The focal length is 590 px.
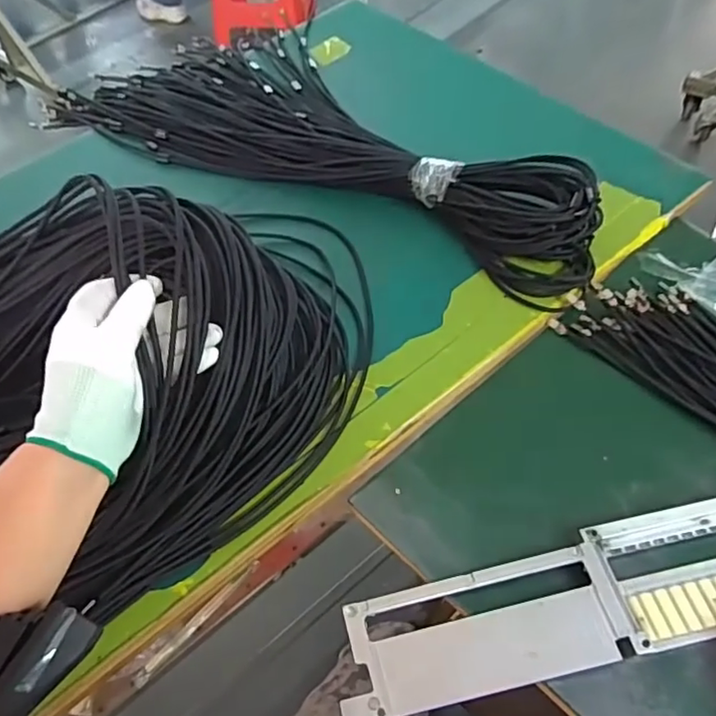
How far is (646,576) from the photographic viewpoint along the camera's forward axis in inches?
17.42

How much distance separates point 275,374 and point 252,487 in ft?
0.320

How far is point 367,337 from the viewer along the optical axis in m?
0.579

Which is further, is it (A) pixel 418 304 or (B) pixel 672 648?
(A) pixel 418 304

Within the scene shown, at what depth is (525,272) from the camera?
0.618 meters

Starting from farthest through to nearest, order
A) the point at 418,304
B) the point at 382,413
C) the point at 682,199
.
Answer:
the point at 682,199 → the point at 418,304 → the point at 382,413

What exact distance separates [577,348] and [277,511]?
332mm

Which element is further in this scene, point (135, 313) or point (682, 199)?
point (682, 199)

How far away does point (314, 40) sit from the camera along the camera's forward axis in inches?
35.90

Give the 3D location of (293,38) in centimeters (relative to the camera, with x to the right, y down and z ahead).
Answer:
(-9.4, -42.4, 91.3)

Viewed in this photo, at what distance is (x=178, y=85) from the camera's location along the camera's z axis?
82.9 cm

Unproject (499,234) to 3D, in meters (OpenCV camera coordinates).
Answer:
(0.138, -0.113, 0.628)

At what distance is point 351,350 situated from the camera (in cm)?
56.4

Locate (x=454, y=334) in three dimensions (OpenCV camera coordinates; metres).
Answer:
(0.090, -0.015, 0.578)

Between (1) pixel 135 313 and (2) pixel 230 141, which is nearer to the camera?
(1) pixel 135 313

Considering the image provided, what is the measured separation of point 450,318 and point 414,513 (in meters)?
0.204

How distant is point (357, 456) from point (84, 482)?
0.225 meters

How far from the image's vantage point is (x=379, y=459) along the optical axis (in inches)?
19.55

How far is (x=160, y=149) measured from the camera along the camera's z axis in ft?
2.489

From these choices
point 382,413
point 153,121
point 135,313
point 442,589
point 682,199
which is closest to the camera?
point 135,313

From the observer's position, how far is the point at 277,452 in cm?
48.3

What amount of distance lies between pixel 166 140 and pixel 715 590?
743 millimetres

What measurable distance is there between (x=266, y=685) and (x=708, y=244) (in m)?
1.001
